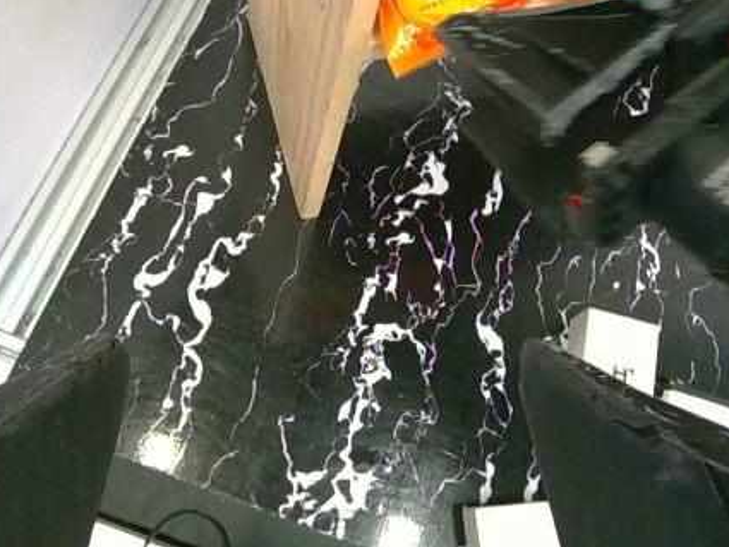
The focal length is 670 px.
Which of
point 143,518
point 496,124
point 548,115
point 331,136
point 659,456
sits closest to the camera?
point 659,456

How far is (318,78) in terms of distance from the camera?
1.265 feet

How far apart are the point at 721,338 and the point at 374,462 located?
30.8 cm

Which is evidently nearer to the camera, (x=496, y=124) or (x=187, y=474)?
(x=496, y=124)

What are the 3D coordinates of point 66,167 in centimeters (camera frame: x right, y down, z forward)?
(-23.5, -8.4, 51.5)

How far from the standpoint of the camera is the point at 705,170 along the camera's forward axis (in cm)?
24.4

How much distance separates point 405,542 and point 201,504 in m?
0.143

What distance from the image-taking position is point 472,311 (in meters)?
0.528

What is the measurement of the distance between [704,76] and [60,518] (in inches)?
9.66

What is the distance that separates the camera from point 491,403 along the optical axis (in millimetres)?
507

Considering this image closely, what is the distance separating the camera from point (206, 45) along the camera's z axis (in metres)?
0.565

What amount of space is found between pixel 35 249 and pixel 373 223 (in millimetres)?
258

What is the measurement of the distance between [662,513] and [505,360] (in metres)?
0.436

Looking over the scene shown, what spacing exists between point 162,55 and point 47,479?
0.521 meters

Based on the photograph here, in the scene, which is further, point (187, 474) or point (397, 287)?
point (397, 287)

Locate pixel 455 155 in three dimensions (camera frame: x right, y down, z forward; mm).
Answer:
(77, -101, 572)

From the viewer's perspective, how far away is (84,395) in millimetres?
119

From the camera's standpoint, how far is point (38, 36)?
1.484 feet

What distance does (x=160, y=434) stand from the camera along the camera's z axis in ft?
1.505

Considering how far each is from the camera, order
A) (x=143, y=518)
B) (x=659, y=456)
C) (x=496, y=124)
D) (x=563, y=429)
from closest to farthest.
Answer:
1. (x=659, y=456)
2. (x=563, y=429)
3. (x=496, y=124)
4. (x=143, y=518)

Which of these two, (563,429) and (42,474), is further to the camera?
(563,429)

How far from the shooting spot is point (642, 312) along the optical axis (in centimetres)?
55.4

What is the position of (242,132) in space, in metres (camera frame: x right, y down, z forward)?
(-0.100, -0.115, 0.544)
